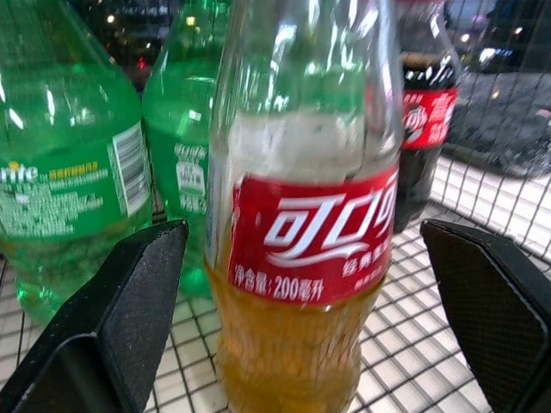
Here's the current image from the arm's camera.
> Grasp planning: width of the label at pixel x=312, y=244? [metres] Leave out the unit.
0.041
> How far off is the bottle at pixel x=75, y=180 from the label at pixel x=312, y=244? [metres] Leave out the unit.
0.083
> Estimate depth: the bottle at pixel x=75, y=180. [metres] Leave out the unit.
0.112
